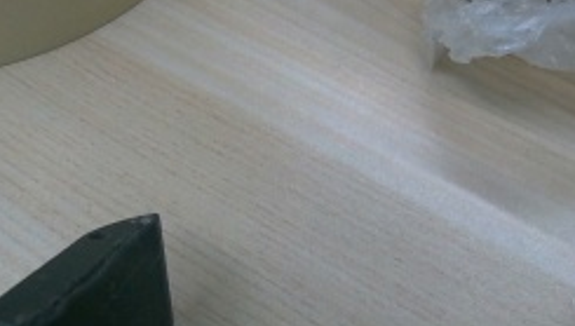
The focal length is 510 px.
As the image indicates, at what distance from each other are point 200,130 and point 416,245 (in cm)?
5.7

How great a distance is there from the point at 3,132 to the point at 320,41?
0.079m

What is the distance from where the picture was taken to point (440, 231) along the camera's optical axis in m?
0.104

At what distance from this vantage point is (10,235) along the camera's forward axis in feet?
0.388

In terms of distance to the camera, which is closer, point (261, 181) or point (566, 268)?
point (566, 268)

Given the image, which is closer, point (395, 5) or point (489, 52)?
point (489, 52)

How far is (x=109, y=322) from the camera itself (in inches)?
2.74

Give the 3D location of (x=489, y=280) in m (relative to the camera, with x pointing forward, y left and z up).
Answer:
(0.097, -0.041, -0.024)

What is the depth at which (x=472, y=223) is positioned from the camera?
0.340ft

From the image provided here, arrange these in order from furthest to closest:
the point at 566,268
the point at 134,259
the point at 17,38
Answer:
the point at 17,38 → the point at 566,268 → the point at 134,259

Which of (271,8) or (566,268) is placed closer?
(566,268)

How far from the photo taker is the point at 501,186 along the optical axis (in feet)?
0.350

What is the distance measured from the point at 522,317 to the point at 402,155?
0.043 metres

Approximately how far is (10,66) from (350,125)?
88 millimetres

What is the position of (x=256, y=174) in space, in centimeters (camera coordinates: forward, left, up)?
(11.7, 0.6, -0.3)

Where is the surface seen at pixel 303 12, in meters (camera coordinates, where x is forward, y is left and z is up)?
(0.140, -0.005, 0.040)

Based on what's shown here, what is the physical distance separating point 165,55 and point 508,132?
8.8cm

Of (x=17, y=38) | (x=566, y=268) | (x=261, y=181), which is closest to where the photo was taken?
(x=566, y=268)

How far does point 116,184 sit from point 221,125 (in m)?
0.027

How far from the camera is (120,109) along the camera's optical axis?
0.432 ft

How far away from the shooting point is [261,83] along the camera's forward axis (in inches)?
5.12

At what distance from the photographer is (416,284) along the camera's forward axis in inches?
3.89

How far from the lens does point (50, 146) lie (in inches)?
5.07
